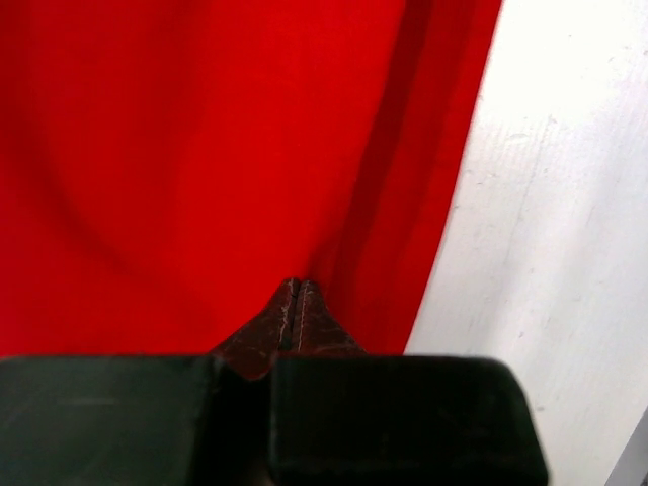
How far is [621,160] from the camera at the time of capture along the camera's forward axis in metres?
0.167

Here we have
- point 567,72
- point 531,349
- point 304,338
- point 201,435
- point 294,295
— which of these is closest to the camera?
point 201,435

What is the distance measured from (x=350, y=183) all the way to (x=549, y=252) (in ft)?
0.321

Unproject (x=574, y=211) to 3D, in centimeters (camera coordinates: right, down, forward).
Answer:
(11.6, -1.6, 17.7)

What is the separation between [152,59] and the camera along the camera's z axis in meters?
0.171

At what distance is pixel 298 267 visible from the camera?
0.627 feet

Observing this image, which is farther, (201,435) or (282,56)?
(282,56)

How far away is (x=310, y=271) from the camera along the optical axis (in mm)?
193

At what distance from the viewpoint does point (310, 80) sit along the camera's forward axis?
0.173 m

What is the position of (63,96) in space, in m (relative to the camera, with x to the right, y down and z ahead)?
(-0.115, -0.069, 0.179)

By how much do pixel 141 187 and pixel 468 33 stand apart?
162mm

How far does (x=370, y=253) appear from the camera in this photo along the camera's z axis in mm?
194

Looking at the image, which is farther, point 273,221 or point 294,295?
point 273,221

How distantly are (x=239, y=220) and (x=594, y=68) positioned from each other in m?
0.164

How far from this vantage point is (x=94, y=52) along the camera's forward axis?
0.563 ft

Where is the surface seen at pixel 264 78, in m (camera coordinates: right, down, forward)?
(-0.023, -0.074, 0.174)

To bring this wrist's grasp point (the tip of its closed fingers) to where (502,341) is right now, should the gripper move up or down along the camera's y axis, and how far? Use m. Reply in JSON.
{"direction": "down", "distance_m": 0.031}

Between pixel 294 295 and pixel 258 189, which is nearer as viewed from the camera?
pixel 294 295

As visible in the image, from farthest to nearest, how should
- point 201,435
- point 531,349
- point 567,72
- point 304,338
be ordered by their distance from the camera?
point 531,349
point 567,72
point 304,338
point 201,435

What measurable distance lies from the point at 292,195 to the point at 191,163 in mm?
50

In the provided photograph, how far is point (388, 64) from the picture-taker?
0.551 ft

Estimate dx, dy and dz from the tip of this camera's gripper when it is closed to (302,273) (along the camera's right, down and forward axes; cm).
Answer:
(-0.1, -0.4, 4.3)

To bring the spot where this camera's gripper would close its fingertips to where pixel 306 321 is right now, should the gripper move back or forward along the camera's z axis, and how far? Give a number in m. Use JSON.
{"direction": "back", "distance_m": 0.050}

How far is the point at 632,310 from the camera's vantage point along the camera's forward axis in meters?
0.184

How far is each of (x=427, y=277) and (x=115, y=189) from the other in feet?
0.520

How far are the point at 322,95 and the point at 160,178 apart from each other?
3.36 inches

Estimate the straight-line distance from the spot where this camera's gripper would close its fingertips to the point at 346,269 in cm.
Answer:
5.1
